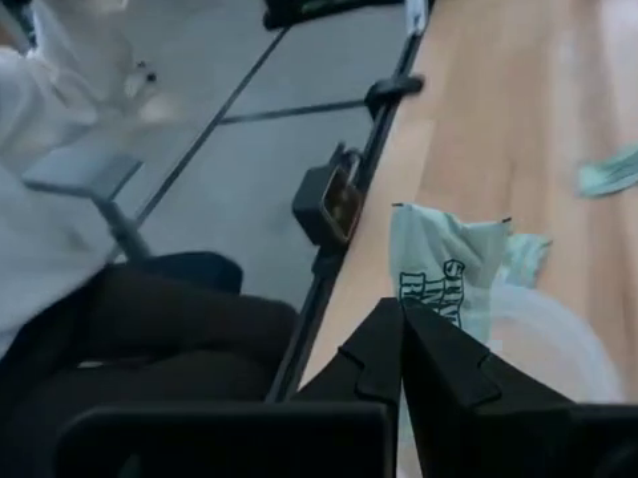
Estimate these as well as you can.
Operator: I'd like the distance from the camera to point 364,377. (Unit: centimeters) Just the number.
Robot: 6.4
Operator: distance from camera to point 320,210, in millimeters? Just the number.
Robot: 295
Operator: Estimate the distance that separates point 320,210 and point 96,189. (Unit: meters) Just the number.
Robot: 0.468
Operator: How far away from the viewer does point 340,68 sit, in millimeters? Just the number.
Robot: 2396
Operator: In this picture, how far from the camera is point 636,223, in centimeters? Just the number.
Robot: 24.4
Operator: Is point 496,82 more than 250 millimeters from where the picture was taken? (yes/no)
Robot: Yes
